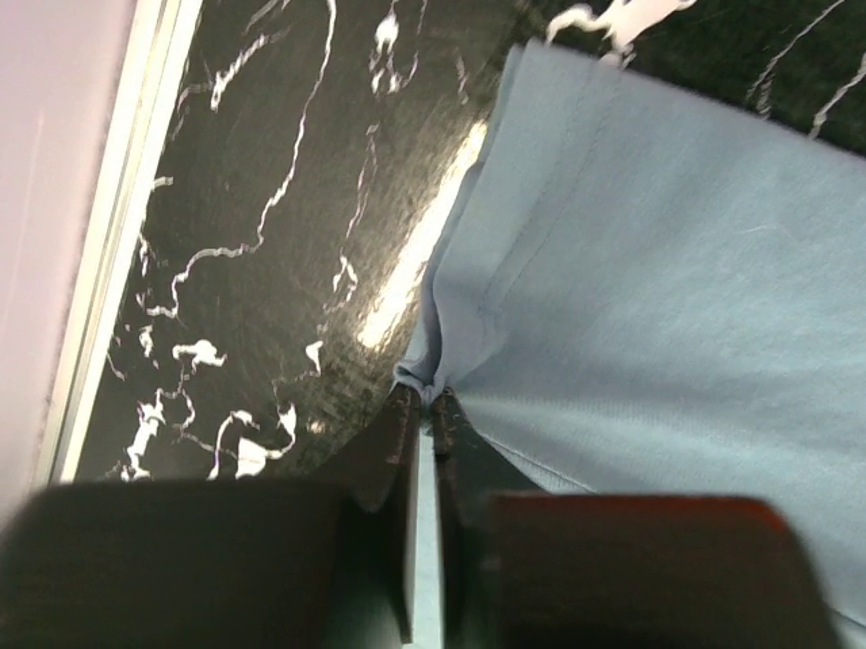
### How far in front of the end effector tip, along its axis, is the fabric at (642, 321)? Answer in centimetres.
1.6 centimetres

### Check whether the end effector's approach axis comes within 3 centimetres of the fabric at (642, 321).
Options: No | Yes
No

